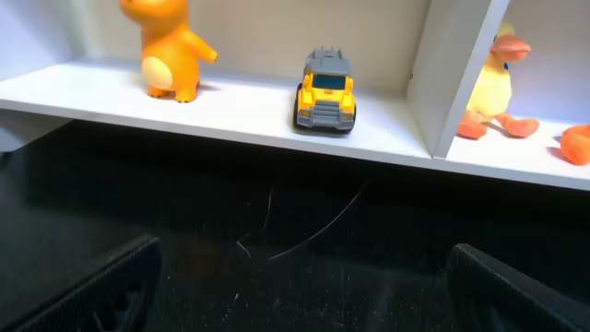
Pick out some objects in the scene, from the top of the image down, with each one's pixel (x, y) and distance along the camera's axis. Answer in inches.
orange toy: [171, 51], 12.8 in
yellow toy truck: [325, 99], 11.2 in
yellow duck plush toy: [489, 100], 12.8 in
orange toy: [575, 141], 11.3 in

